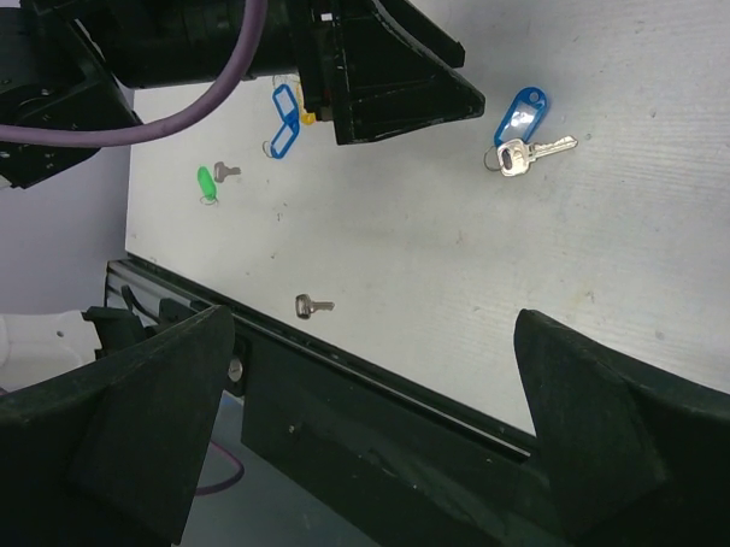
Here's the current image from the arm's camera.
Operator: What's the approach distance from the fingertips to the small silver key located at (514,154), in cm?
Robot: Around 18.6 cm to go.
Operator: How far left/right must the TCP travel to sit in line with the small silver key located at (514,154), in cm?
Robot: 9.5 cm right, more or less.
